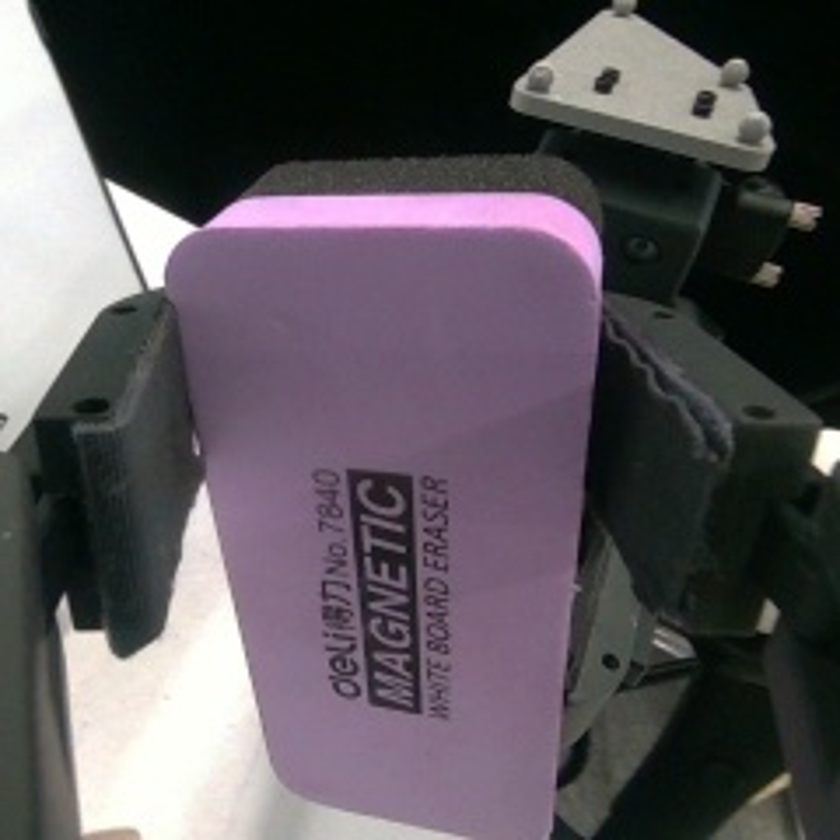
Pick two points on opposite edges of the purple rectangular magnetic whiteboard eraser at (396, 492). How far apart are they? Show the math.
Physical size: about 4.8 cm
Opposite edges: (207, 475), (580, 509)
Size in pixels = sqrt((580 - 207)^2 + (509 - 475)^2) = 375 px
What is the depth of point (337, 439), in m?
0.09
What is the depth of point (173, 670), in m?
0.26
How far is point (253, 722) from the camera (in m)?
0.26
